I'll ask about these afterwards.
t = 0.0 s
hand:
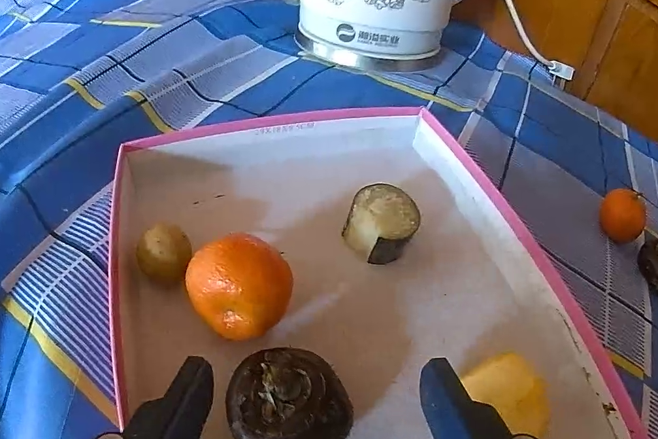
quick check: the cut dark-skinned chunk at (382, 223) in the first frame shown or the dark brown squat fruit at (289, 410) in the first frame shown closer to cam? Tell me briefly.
Going with the dark brown squat fruit.
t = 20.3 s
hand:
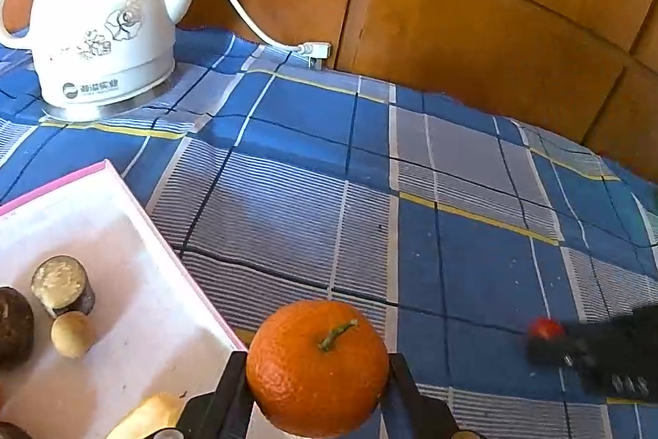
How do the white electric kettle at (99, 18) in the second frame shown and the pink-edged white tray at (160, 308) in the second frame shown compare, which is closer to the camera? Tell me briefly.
Looks like the pink-edged white tray.
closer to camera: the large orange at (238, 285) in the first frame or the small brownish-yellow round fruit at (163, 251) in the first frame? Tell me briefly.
the large orange
